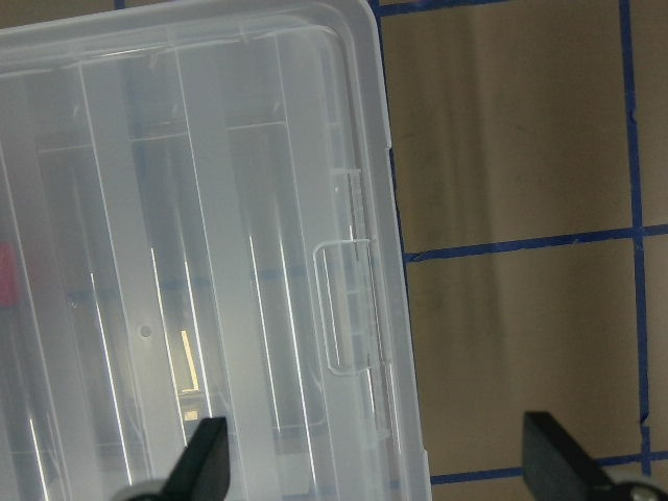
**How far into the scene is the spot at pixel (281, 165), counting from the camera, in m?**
Roughly 0.44 metres

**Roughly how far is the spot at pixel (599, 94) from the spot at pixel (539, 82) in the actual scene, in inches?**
Roughly 2 inches

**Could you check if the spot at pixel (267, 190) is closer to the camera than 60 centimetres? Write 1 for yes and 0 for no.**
1

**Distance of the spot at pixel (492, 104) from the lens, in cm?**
Roughly 47 centimetres

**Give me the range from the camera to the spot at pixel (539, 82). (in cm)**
Roughly 47 centimetres

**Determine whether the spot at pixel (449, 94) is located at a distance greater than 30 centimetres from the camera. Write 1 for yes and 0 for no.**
1

